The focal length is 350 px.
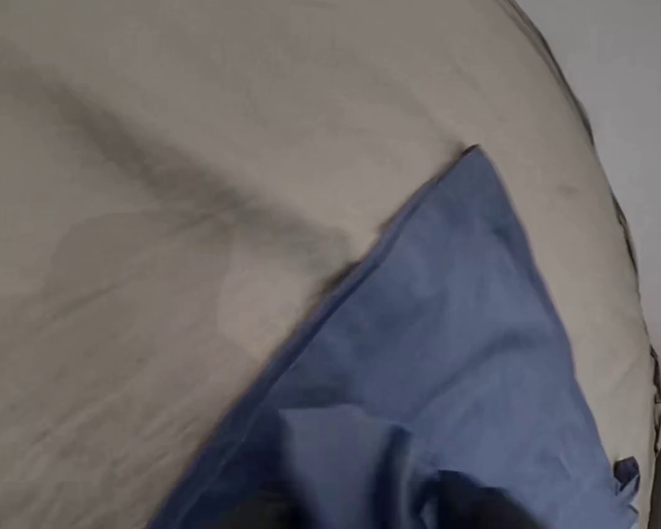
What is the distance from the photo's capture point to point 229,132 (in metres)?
0.11

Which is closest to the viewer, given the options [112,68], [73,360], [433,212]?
[73,360]

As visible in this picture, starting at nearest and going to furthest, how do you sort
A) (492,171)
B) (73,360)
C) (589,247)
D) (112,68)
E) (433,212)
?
(73,360)
(112,68)
(433,212)
(492,171)
(589,247)

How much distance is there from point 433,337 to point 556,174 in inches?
14.08

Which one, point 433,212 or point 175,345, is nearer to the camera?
point 175,345

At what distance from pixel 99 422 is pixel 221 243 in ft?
0.19

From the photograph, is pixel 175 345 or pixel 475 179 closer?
pixel 175 345

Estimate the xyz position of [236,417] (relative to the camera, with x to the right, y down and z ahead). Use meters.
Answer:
(-0.027, 0.041, 0.089)

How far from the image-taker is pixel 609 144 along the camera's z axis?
31.44 inches

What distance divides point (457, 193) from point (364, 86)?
0.08 metres

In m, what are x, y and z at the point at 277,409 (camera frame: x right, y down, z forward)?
(-0.016, 0.041, 0.096)

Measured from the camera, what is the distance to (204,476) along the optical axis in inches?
3.05

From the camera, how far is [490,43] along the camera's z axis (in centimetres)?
36.7

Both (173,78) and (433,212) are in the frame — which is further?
(433,212)

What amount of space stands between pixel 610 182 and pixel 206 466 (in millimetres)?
1206

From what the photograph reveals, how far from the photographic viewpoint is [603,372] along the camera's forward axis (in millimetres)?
329

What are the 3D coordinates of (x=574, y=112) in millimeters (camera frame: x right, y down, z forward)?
(619, -435, 739)

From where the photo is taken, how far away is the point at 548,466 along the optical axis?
187 millimetres

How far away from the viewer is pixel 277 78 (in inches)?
5.24

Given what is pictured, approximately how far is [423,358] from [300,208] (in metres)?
0.08

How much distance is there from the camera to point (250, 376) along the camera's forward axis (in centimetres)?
9.5

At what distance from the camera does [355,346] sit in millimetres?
119

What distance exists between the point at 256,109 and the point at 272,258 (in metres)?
0.06
